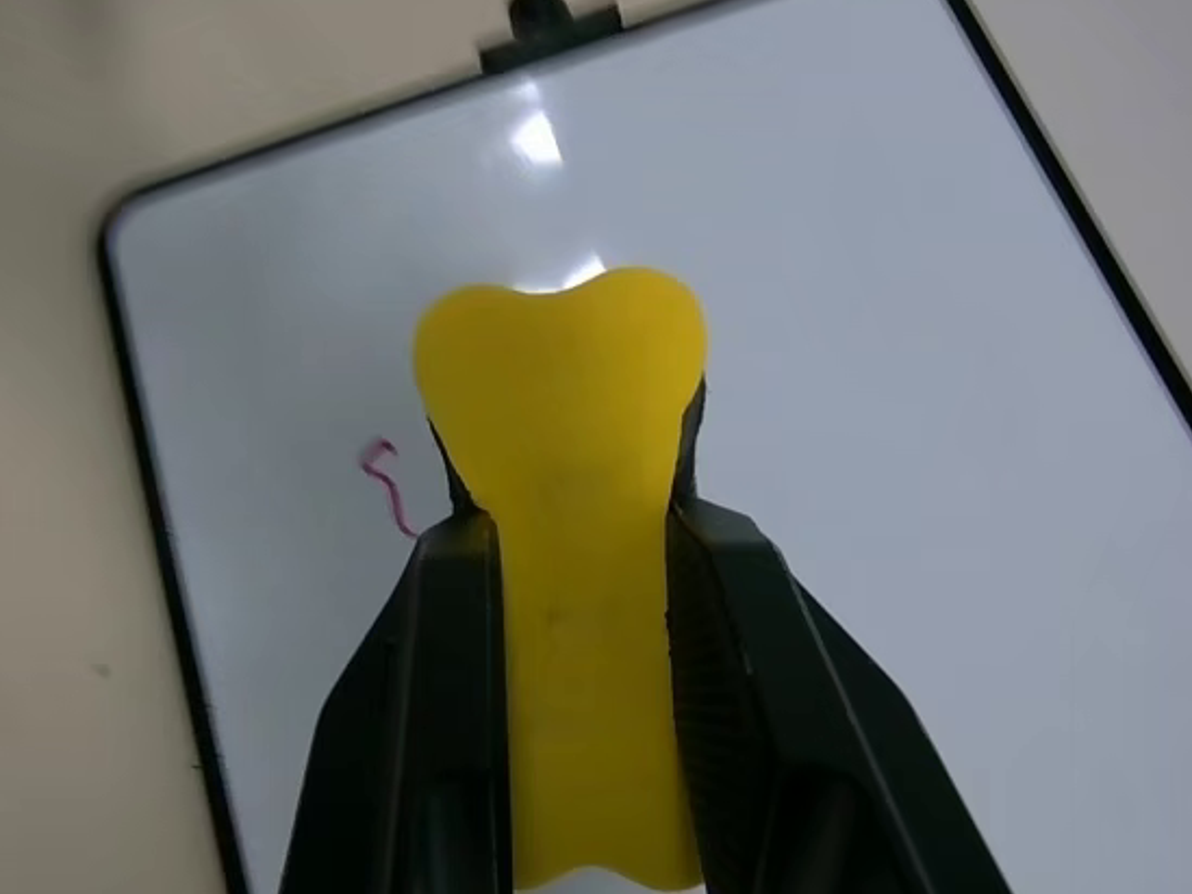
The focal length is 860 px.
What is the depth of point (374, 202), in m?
0.18
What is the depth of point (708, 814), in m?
0.07
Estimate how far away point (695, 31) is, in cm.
18.2
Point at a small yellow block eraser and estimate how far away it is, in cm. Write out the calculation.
Position in the image: (563, 476)
Edge pixels: (560, 291), (560, 877)
Apparent span = 877 - 291 = 586 px
True span ~ 6.4 cm
Distance from the camera = focal length * true span / apparent span = 860 * 6.4 / 586 = 9.4 cm
